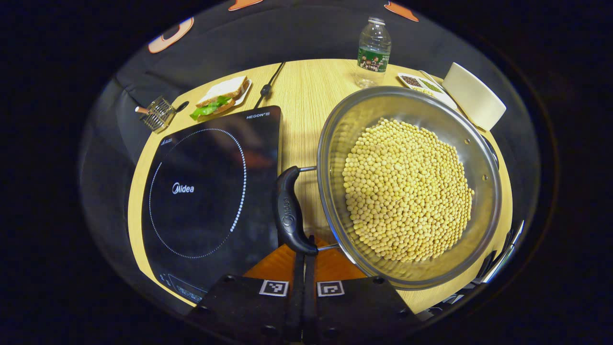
**Question:** I'd like the distance from the camera to the spot at pixel (320, 275).
1: 3 inches
2: 6 inches
**Answer:** 1

**Question:** is the spot at pixel (333, 227) behind the spot at pixel (309, 199) depth-wise
1: No
2: Yes
**Answer:** 1

**Question:** How far does the camera sit from the spot at pixel (224, 227)?
1: 3 inches
2: 5 inches
**Answer:** 2

**Question:** What's the depth to the spot at pixel (384, 232)?
1: 4 inches
2: 5 inches
**Answer:** 2

**Question:** What's the distance between the spot at pixel (384, 232) and the spot at pixel (309, 199)?
1: 4 inches
2: 7 inches
3: 14 inches
**Answer:** 1

